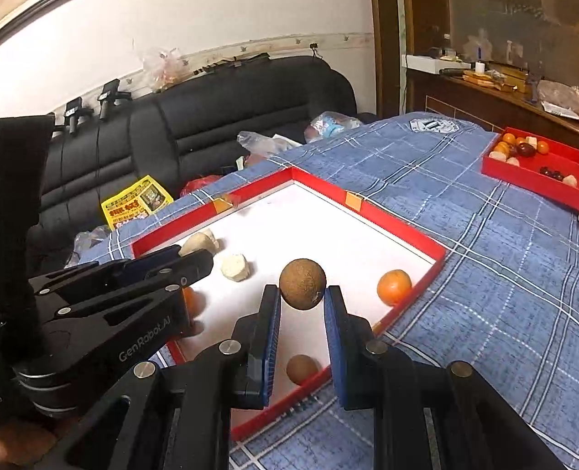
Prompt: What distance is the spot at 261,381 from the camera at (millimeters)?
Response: 67

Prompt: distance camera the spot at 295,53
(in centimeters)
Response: 122.9

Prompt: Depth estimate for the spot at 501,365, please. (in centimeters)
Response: 17.0

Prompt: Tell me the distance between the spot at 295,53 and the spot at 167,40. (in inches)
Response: 25.7

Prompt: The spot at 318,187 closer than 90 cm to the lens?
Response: yes

